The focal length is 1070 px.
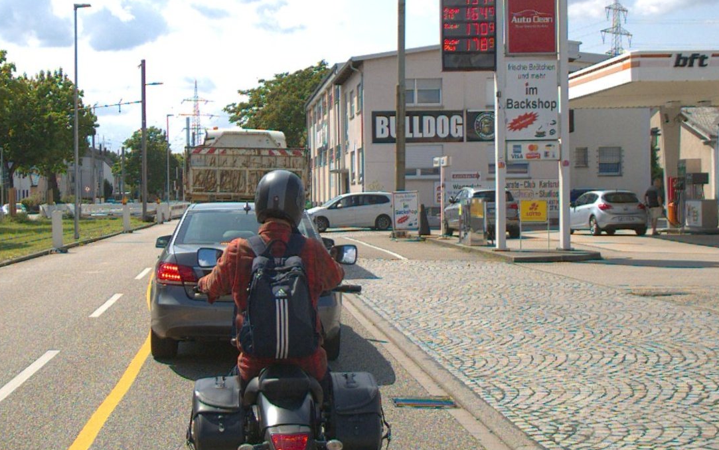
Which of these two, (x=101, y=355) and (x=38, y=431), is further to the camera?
(x=101, y=355)

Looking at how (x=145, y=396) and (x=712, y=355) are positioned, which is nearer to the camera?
(x=145, y=396)

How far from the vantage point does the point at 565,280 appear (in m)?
18.1

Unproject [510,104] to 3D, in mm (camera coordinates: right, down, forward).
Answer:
(3592, -2752, 26027)

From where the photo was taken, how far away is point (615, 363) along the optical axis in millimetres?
9816

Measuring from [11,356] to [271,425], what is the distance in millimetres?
6554

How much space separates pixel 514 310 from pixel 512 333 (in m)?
2.09

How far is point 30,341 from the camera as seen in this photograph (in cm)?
1134

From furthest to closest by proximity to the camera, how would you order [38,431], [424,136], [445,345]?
[424,136]
[445,345]
[38,431]

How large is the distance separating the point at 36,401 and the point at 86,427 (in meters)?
1.01

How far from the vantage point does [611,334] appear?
11443 mm

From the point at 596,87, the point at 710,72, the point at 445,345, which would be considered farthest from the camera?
the point at 596,87

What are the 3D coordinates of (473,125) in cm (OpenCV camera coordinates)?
(529, -440, 5039)

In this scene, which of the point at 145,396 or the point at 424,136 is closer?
the point at 145,396

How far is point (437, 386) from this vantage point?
9191mm

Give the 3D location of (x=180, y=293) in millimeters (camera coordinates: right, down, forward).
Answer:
(-1593, 581, 9445)

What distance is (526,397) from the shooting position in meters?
8.42

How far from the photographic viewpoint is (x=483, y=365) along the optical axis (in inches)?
388

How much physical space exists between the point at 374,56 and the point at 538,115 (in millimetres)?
24209

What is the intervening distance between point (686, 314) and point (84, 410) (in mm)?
7951

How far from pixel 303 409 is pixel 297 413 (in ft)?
0.54

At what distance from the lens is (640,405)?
8.01 m

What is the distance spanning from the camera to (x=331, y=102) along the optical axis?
67.2 meters
